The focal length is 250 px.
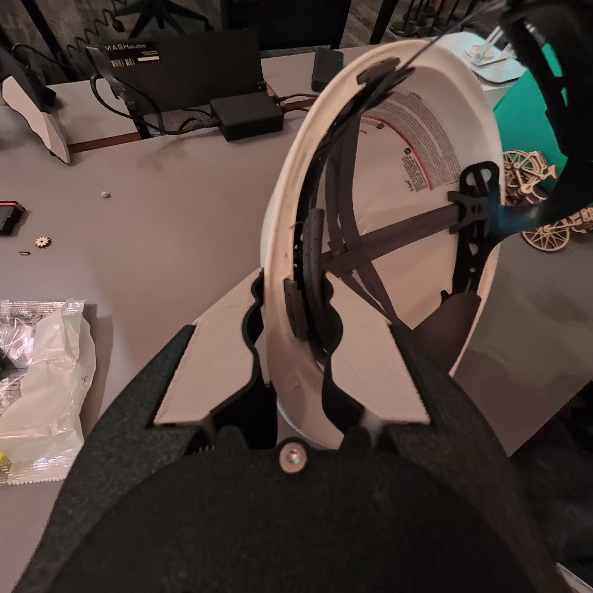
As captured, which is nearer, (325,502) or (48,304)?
(325,502)

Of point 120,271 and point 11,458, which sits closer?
point 11,458

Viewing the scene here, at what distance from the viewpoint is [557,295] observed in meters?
0.339

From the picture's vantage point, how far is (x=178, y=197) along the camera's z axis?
1.110 feet

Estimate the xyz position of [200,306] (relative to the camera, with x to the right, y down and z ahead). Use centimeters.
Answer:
(-10.6, 1.1, 27.6)

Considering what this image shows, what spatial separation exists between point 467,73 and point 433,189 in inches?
3.20

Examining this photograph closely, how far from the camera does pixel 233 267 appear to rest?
0.302 m

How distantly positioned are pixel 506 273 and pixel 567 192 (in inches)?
8.14

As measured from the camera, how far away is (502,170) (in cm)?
20.6

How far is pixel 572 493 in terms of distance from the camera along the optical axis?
0.264 m

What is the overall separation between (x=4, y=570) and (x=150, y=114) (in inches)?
22.42

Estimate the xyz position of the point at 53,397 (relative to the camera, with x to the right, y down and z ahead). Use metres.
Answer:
(-0.198, 0.083, 0.203)

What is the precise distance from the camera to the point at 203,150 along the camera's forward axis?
383mm

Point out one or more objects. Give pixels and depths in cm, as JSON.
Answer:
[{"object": "black box", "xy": [192, 70], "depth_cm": 42.9}, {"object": "white hard hat", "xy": [417, 288], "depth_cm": 23.9}, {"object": "black power adapter", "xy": [247, 117], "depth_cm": 38.8}, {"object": "plastic bag", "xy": [41, 369], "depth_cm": 20.5}]

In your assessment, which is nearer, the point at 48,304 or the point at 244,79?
the point at 48,304

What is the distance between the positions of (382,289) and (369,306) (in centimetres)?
13.1

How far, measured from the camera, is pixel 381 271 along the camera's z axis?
0.235 m

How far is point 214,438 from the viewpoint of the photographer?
0.065 m
